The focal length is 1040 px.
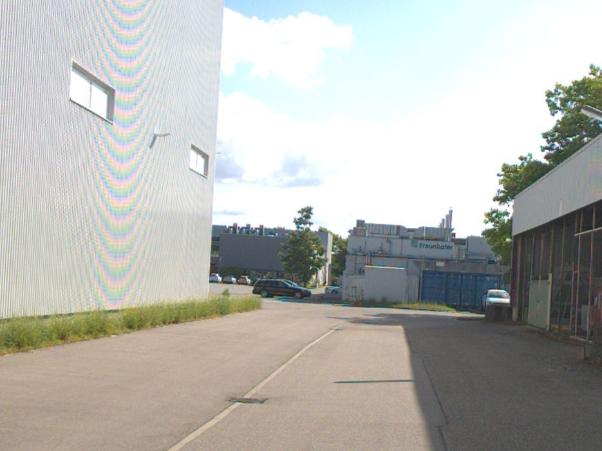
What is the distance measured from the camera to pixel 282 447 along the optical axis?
32.7 ft

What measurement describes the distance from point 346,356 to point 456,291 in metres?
55.5

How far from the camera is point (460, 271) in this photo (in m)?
77.0

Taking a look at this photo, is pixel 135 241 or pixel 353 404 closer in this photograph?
pixel 353 404

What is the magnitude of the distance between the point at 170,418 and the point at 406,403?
136 inches

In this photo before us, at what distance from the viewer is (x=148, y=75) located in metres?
36.5

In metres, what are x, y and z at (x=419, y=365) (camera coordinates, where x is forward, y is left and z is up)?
(20.26, -2.33, -2.62)

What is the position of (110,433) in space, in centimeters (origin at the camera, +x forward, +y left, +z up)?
(1044, 188, -197)

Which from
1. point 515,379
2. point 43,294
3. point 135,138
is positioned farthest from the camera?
point 135,138

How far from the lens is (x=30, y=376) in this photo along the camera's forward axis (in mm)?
15095

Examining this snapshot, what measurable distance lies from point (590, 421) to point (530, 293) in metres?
32.0

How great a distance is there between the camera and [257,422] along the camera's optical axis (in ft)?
38.8

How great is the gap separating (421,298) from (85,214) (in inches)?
1958

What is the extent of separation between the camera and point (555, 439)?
1040cm

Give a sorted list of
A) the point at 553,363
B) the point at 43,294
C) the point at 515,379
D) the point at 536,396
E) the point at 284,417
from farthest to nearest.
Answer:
the point at 43,294
the point at 553,363
the point at 515,379
the point at 536,396
the point at 284,417

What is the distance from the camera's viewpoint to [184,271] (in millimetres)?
43920

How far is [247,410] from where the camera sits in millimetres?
13072

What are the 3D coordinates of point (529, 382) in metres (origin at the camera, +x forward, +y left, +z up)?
(16.90, -3.78, -2.48)

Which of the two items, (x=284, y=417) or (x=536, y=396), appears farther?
(x=536, y=396)

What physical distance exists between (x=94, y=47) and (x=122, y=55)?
2968 mm

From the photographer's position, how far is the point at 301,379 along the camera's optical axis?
1727cm

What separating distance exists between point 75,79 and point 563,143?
31.5 m

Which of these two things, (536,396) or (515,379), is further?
(515,379)
